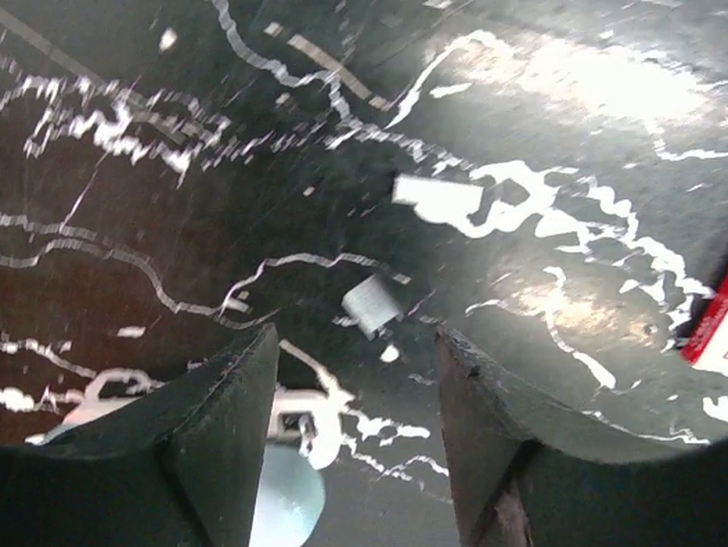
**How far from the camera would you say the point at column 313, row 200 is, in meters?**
0.178 m

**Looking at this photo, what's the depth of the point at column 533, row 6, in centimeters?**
15.6 cm

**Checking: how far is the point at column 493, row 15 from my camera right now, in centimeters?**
15.7 cm

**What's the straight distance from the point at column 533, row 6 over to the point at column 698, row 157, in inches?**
2.7 in

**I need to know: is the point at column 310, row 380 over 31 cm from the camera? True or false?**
false

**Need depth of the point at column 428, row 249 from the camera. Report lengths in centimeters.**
18.0 cm

